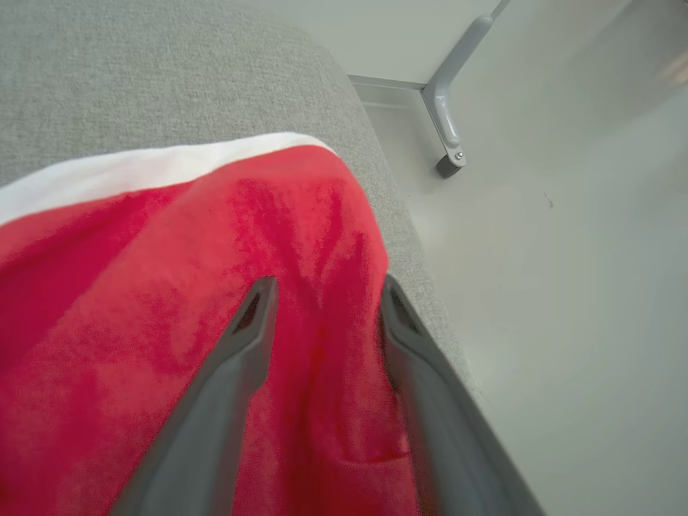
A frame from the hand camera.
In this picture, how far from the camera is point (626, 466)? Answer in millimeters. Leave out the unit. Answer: 654
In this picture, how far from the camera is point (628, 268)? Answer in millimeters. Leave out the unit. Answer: 956
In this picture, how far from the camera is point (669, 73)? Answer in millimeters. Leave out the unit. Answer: 2004
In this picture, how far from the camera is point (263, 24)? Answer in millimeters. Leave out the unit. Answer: 253
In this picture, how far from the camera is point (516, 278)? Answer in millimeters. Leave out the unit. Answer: 763
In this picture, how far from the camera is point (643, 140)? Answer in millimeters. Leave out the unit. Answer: 1414
